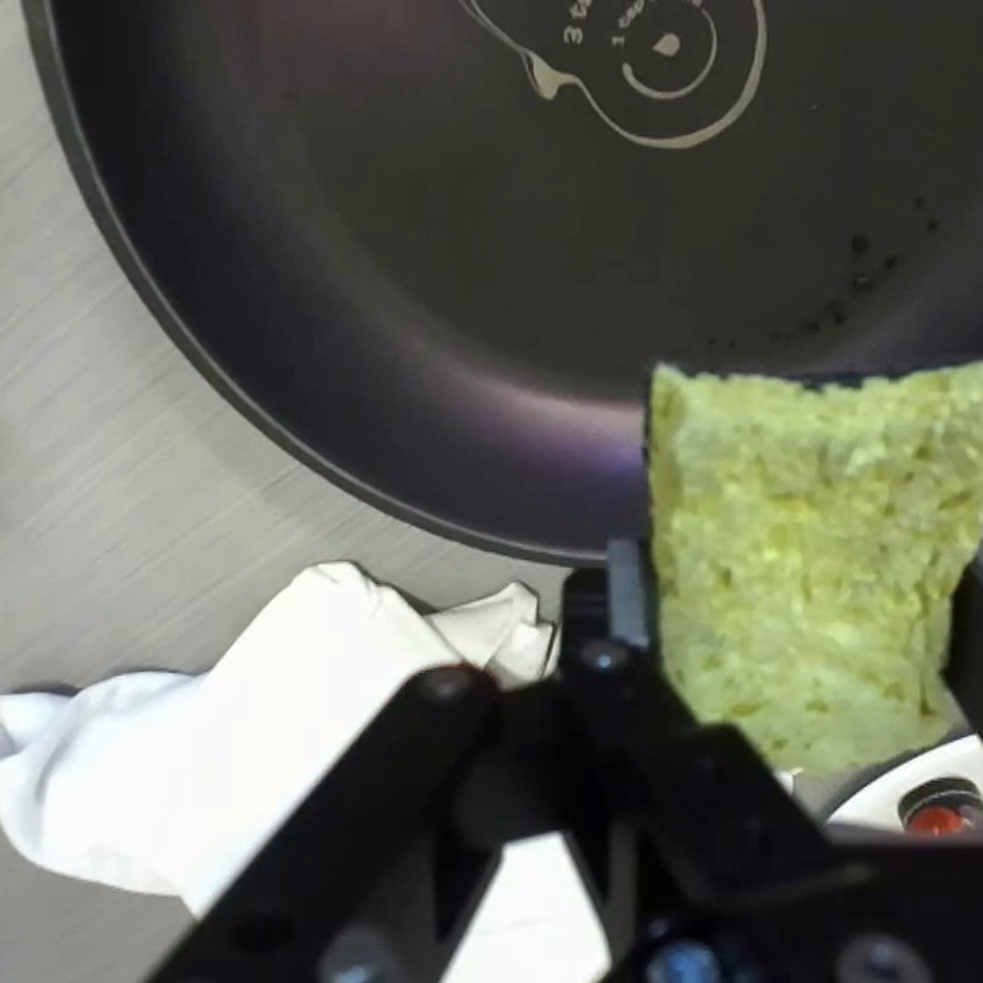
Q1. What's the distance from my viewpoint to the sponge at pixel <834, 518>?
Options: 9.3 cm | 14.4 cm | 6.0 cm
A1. 14.4 cm

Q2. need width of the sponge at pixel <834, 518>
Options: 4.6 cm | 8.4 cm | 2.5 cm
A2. 4.6 cm

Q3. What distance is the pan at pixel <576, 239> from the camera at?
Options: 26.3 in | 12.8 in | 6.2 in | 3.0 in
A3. 12.8 in

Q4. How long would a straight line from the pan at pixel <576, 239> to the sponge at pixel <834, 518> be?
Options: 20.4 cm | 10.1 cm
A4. 20.4 cm

